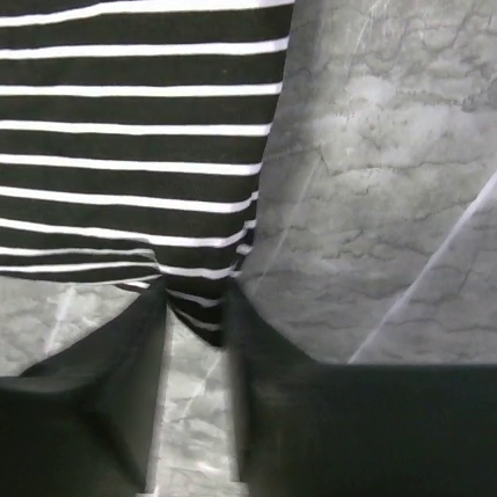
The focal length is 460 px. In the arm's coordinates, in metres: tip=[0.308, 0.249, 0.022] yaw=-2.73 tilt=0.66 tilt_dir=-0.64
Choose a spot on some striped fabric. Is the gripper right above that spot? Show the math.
Striped fabric: pixel (57, 117)
Going straight down, the gripper lands at: (195, 288)
Gap right in the image ≈ -0.035 m
Gap up in the image ≈ 0.055 m
Image right, in the arm's axes = (cos(yaw), sin(yaw)) = (cos(-2.73), sin(-2.73)) = (-0.916, -0.400)
Image up, in the arm's axes = (-sin(yaw), cos(yaw)) = (0.400, -0.916)
Move = gap right × image right + gap up × image up = -0.035 × (-0.916, -0.400) + 0.055 × (0.400, -0.916) = (0.054, -0.036) m
New position = tip + move = (0.308, 0.249) + (0.054, -0.036) = (0.362, 0.213) m
Length of the move = √(0.054² + (-0.036)²) = 0.065 m
Lined up (within 0.02 m)? 0.065 ≥ 0.02, so no
